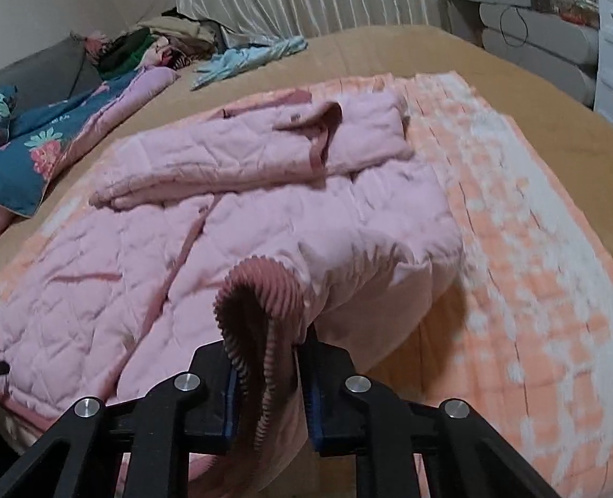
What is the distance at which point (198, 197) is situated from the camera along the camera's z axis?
1.391 feet

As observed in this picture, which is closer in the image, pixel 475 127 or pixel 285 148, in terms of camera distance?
pixel 285 148

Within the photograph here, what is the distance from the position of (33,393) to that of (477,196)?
0.516 meters

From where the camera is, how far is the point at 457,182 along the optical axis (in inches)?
13.72

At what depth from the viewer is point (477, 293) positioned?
0.246 m

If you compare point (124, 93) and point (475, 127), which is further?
point (124, 93)

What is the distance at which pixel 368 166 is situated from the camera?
1.231ft

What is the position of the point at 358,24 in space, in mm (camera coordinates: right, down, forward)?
(481, -1851, 2249)

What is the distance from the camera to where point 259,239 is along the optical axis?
0.323 m

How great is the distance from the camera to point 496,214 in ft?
0.993

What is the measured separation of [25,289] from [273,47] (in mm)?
1245

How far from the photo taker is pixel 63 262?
0.371 metres

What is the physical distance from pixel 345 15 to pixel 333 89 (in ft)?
7.252

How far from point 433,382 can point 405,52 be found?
1.015 metres

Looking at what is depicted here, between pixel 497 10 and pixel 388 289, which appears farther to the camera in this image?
pixel 497 10

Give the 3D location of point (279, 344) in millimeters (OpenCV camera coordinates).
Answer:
(-7, 25, 83)

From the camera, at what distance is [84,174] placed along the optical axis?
0.752 metres
